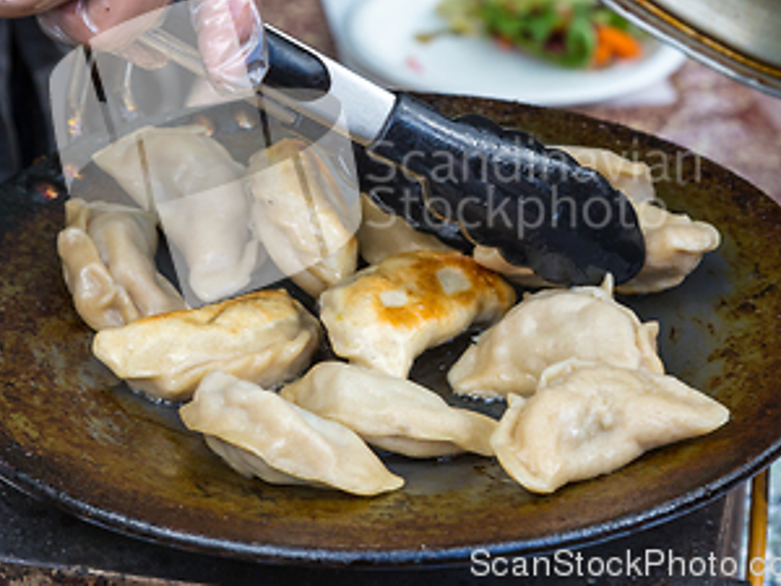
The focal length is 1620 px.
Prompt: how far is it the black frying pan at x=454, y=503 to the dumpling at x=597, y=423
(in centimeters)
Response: Close to 6.0 cm.

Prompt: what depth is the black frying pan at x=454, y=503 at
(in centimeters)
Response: It's roughly 56.7 cm from the lens.

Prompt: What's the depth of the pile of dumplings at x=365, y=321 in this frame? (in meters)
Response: Around 0.639 m.

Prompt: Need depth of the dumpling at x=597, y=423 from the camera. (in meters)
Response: The dumpling at x=597, y=423 sits about 0.582 m away.

